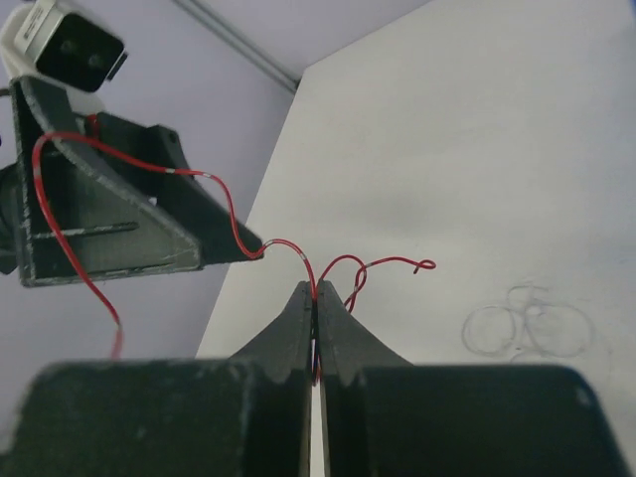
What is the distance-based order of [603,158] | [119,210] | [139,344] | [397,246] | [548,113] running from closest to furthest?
1. [119,210]
2. [603,158]
3. [548,113]
4. [397,246]
5. [139,344]

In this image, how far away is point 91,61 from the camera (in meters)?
0.233

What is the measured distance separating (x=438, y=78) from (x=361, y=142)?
137mm

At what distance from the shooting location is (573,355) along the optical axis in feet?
0.914

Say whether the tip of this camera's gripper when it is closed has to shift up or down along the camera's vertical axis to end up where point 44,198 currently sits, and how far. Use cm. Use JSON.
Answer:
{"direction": "up", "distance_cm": 3.9}

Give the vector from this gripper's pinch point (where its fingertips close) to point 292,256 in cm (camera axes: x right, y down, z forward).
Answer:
(-3.9, 0.2, 44.7)

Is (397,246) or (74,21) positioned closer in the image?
(74,21)

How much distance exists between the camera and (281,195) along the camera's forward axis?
0.701 meters

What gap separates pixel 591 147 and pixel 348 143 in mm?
343

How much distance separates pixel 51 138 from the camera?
179mm

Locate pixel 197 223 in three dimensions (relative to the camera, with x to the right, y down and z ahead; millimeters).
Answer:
(-78, -13, 249)

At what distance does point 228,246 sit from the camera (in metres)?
0.243

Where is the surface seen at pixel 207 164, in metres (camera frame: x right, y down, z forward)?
(-0.229, -0.162, 0.790)

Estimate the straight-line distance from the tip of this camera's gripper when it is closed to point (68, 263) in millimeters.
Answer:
126

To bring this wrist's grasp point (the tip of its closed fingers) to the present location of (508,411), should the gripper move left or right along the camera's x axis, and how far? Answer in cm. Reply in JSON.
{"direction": "right", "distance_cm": 1.7}

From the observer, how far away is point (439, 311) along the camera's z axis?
374mm

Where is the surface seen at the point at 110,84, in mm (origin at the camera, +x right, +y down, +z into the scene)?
(-365, -278, 673)

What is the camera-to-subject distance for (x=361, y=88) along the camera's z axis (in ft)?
2.102

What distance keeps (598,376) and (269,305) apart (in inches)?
16.59

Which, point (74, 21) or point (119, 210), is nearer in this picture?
point (119, 210)

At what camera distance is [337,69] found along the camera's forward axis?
73.3cm

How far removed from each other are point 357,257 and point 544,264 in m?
0.217

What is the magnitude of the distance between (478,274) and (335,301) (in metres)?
0.279

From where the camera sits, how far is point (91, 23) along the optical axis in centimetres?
22.3

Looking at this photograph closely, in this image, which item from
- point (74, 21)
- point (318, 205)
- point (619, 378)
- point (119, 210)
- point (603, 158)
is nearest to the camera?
point (119, 210)

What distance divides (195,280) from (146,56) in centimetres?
43.2

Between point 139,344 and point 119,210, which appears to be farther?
point 139,344
